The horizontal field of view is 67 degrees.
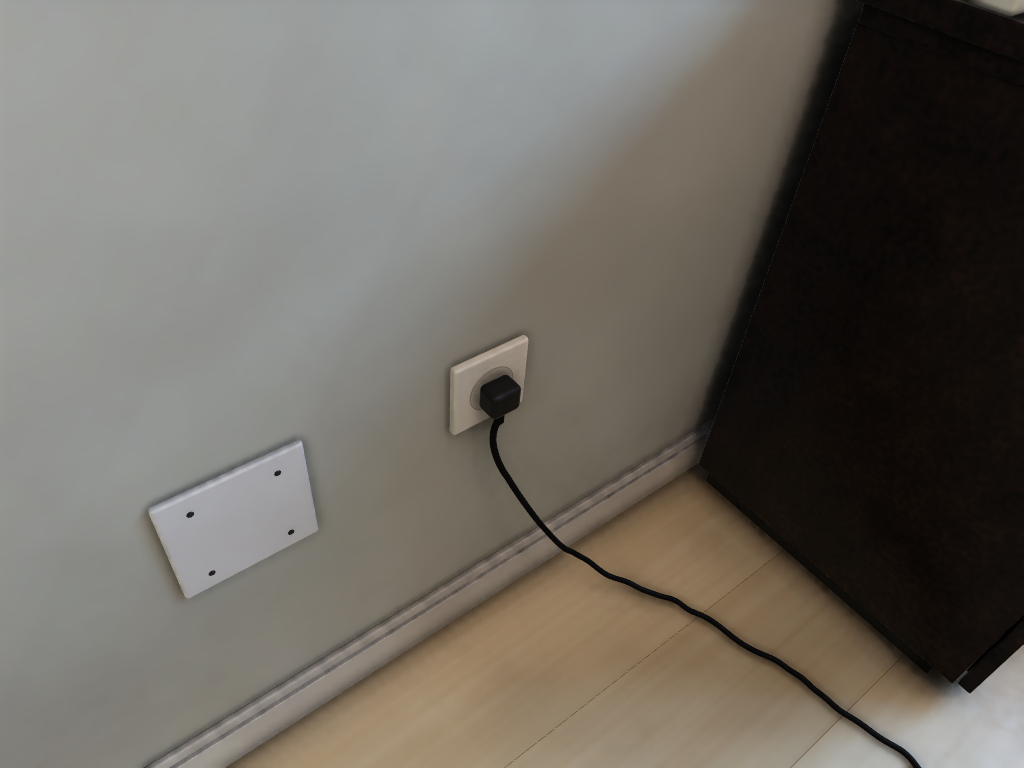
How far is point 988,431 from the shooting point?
30.02 inches

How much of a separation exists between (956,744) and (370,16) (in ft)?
3.219

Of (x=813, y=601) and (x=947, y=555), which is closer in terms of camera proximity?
(x=947, y=555)

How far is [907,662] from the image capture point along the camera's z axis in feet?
3.195

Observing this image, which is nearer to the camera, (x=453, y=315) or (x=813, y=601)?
(x=453, y=315)

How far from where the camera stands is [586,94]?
58.8 cm

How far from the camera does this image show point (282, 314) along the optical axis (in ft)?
1.748

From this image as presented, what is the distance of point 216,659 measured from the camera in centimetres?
72.7

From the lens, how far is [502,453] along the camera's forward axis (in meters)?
0.829

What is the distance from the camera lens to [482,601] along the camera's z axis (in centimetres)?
99.3

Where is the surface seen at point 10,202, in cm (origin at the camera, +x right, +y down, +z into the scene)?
(-24.8, -9.0, 38.5)

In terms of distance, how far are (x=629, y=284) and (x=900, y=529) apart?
438mm

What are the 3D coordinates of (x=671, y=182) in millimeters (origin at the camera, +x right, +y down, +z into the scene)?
(149, -188, 726)

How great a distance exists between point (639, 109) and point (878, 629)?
74.6 centimetres

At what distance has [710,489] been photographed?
115.2 centimetres

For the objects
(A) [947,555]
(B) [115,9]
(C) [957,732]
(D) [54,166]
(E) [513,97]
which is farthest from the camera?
(C) [957,732]

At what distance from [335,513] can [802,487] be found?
604mm

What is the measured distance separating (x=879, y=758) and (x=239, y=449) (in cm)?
78.9

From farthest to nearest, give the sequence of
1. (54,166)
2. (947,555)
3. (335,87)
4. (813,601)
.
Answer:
(813,601)
(947,555)
(335,87)
(54,166)

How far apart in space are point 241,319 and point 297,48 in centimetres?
17.6

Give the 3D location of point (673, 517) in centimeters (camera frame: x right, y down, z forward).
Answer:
(23.1, 19.1, 111.1)

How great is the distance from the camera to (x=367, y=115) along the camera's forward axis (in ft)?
1.579
